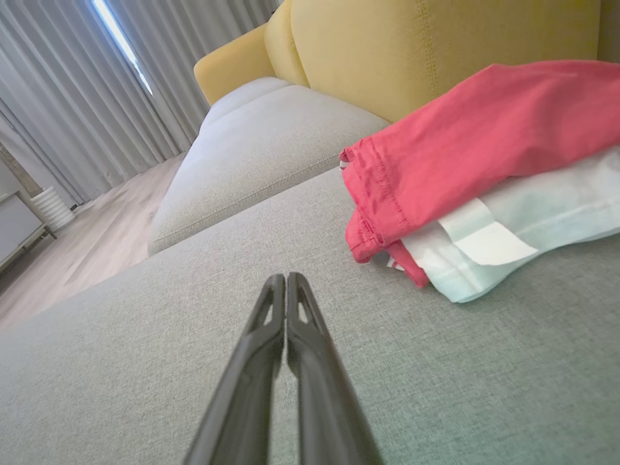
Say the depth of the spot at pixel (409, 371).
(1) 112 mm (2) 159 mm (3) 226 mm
2

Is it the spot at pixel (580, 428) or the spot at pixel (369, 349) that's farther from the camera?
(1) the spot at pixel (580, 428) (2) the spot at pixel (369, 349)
2

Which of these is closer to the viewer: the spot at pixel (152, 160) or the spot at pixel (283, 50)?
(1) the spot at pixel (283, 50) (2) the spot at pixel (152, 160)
1

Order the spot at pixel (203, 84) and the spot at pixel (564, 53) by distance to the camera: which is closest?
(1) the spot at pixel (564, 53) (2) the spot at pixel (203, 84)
1

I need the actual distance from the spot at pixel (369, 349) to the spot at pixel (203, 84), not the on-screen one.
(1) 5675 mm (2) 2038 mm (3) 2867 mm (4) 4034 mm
3

